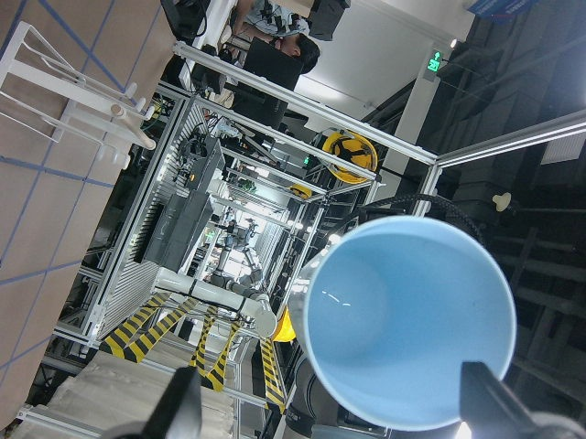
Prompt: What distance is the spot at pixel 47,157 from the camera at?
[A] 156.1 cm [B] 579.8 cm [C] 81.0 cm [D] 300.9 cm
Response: C

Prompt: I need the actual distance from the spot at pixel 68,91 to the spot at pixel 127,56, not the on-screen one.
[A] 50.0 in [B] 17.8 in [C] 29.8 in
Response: B

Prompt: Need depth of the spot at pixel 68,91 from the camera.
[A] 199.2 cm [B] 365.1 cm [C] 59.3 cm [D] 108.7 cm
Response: C

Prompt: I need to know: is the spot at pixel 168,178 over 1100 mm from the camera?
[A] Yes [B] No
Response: A

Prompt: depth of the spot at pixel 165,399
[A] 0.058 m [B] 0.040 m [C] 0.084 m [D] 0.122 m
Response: D

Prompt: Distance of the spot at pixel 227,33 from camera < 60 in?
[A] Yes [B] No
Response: B

